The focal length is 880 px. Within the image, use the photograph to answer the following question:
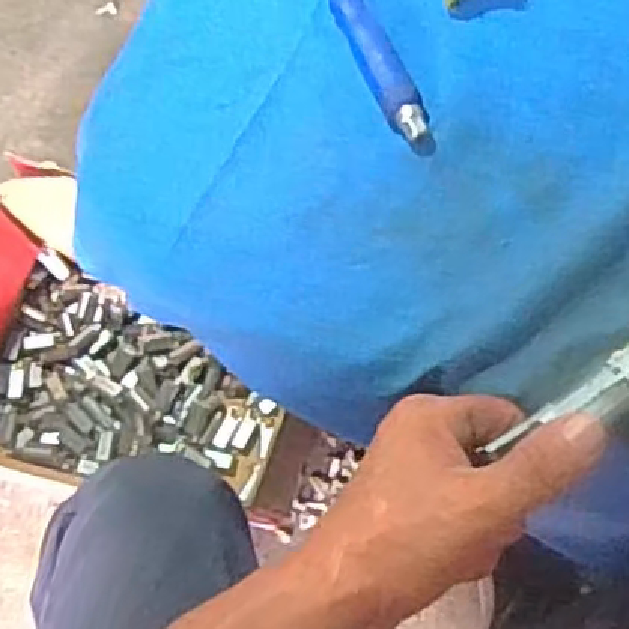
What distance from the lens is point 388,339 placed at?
389 mm

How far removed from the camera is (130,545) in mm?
520

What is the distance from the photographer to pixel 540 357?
37.4 cm

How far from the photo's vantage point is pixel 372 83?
1.376ft

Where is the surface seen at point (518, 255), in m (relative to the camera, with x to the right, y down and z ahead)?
(0.092, -0.027, 0.391)

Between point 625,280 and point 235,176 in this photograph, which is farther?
point 235,176

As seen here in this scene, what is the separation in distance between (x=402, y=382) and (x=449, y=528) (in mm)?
79

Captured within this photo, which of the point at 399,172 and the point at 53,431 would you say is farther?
the point at 53,431

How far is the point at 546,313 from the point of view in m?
0.380

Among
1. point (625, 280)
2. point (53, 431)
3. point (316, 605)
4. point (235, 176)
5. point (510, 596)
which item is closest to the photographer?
point (316, 605)

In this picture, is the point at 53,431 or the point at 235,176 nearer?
the point at 235,176

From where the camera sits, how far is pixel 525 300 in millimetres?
383

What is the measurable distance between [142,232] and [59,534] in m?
0.254

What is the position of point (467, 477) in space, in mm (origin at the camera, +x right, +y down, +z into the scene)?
(55, 57, 318)

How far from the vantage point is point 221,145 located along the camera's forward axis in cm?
42.4

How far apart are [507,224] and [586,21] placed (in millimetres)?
121

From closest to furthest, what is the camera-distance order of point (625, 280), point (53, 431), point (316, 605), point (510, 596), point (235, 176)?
point (316, 605), point (625, 280), point (235, 176), point (510, 596), point (53, 431)

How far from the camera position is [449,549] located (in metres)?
0.317

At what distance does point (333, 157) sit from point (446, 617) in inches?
26.51

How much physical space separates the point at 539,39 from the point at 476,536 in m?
0.248

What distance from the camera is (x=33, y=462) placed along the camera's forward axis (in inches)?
40.54

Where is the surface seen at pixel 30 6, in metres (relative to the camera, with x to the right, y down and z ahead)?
(-0.406, -0.446, 1.267)

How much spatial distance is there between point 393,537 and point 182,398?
72.3 cm
